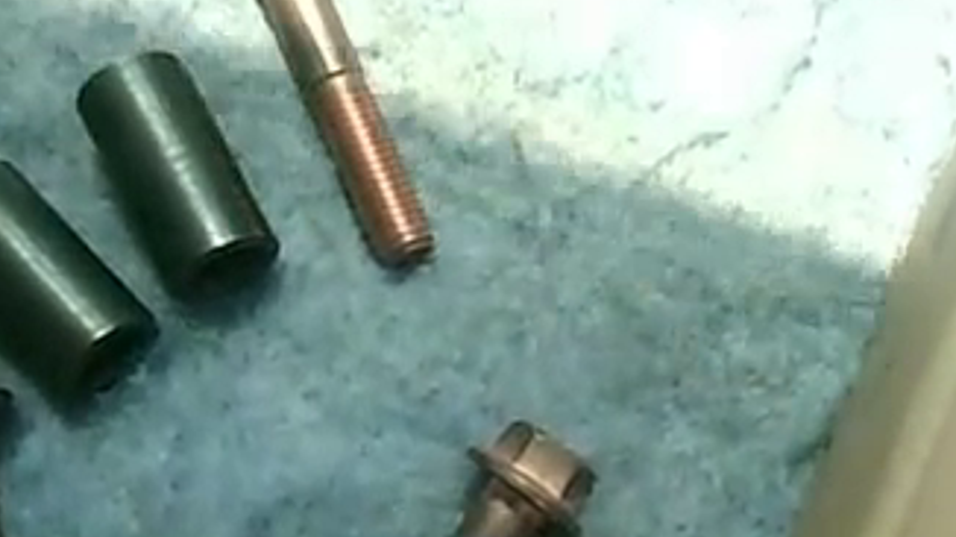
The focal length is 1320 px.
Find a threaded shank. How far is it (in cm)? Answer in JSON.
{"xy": [382, 201], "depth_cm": 20.2}
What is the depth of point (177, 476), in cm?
19.9
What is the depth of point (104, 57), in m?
0.212
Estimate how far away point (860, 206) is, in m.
0.209
